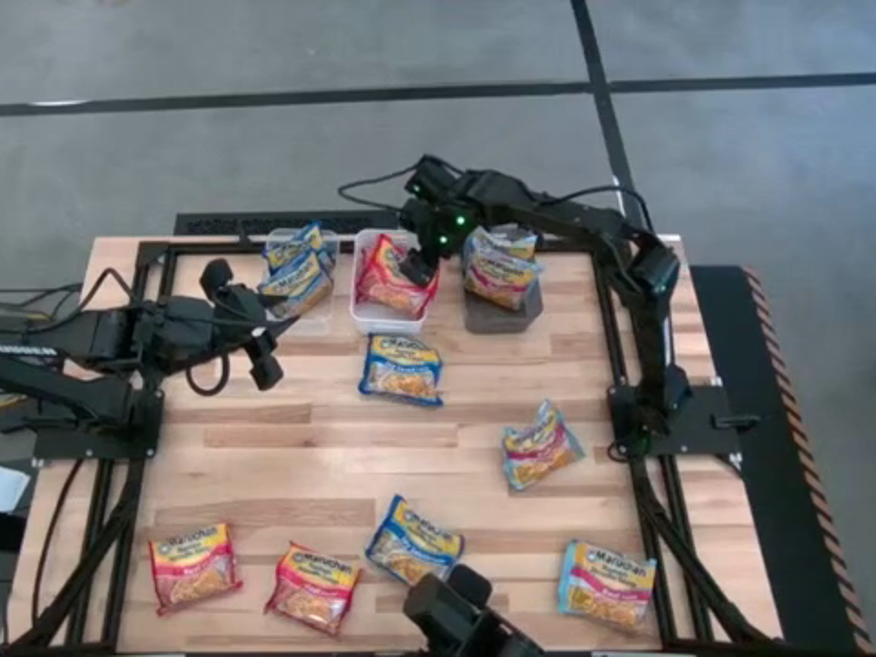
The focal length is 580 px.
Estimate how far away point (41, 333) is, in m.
0.680
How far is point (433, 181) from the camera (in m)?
0.895
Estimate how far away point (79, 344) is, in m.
0.674
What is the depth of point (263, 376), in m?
0.758
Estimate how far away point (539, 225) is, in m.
0.799
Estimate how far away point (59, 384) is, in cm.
84.8
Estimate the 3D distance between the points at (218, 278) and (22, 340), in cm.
23.7
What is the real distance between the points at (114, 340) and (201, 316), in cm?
11.2
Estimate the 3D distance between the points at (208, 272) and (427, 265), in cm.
36.4
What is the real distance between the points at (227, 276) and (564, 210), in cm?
45.7
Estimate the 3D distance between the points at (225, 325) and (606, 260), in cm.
49.3
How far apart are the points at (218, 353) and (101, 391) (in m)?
0.266
